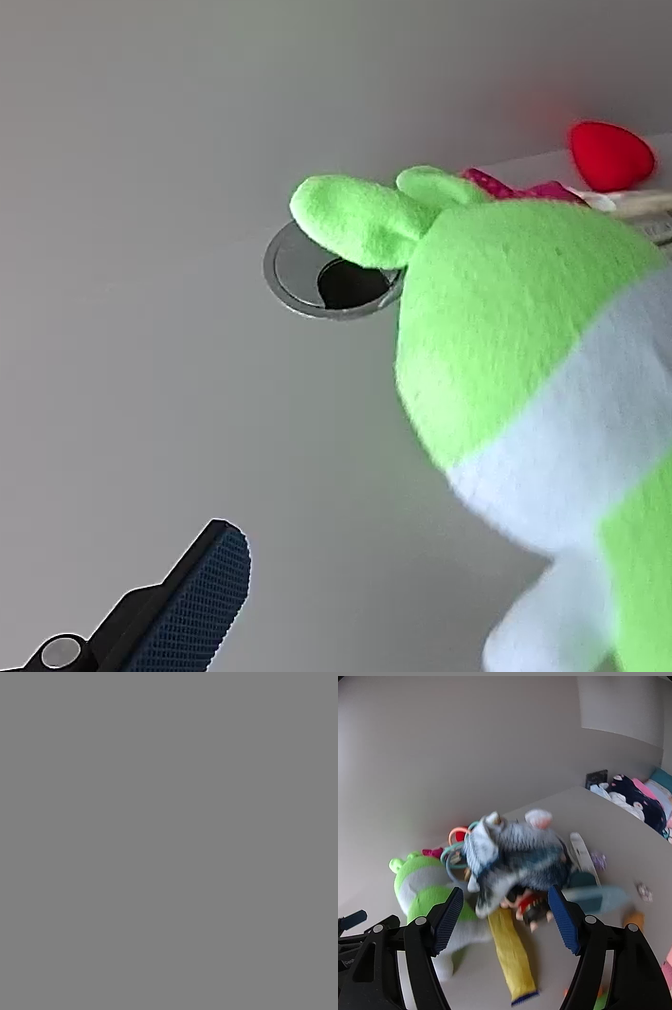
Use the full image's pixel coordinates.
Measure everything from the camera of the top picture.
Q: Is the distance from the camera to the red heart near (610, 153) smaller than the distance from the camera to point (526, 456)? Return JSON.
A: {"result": false}
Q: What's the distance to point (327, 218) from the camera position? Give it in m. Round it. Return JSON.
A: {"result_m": 0.19}
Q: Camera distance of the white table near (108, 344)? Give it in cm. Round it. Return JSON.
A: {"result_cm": 22}
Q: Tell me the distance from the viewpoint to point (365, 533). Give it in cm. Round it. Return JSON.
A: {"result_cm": 17}
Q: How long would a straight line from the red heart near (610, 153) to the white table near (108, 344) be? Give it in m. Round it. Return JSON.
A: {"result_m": 0.24}
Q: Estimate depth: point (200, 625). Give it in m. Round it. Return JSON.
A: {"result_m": 0.09}
